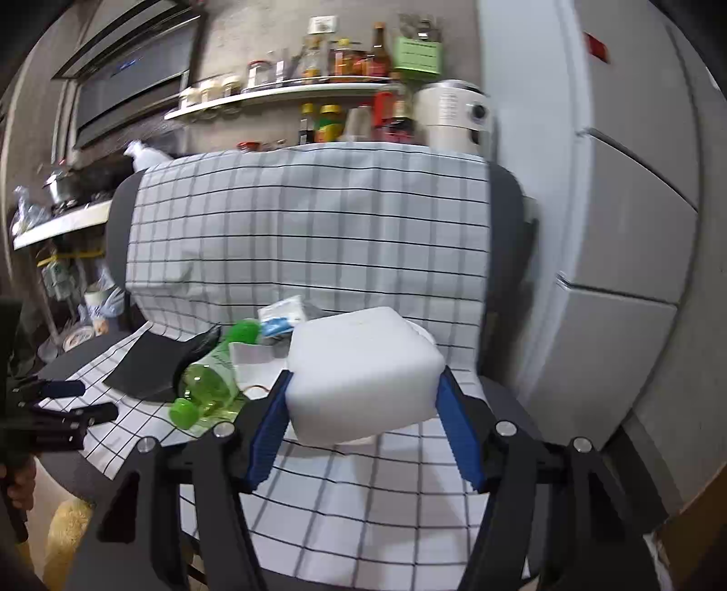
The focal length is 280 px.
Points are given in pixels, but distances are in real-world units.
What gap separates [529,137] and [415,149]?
1.020 ft

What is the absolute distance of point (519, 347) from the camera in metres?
0.539

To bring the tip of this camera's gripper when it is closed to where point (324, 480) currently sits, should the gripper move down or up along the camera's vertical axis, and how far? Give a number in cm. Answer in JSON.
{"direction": "down", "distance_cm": 13.2}

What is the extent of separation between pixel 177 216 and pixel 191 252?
8.1cm

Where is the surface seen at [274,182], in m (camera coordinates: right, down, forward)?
(-0.136, -0.192, 0.387)

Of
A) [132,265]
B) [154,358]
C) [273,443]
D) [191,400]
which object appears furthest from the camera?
[132,265]

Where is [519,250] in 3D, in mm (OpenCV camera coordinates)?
(252, -90, 396)

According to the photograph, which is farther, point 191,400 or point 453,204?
point 453,204

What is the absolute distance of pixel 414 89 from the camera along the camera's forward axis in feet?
2.182

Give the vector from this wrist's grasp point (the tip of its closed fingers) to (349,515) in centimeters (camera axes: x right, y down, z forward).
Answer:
(-1.3, 14.8, 6.8)

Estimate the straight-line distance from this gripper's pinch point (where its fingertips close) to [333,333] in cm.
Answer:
3.6

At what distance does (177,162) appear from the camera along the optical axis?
1.345ft

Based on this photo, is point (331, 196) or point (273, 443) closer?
point (273, 443)

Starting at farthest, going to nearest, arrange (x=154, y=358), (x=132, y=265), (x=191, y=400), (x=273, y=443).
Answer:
(x=132, y=265) > (x=154, y=358) > (x=191, y=400) > (x=273, y=443)

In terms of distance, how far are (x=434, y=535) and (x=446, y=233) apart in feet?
1.263

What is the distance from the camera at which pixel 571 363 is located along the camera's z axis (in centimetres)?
42.9

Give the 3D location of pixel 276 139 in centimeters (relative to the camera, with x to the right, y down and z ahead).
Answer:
(-28.7, -55.1, 77.7)

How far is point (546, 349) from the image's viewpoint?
1.414 feet

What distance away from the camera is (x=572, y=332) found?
401mm

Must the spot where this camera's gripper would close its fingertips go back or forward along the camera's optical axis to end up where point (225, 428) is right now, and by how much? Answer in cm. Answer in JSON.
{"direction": "back", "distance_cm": 5.8}

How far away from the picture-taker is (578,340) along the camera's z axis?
0.408m

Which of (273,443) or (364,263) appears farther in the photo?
(364,263)

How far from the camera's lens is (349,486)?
0.228 m

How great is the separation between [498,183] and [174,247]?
56.2cm

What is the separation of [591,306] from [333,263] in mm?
459

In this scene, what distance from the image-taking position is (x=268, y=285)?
43.5cm

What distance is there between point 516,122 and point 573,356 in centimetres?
55.2
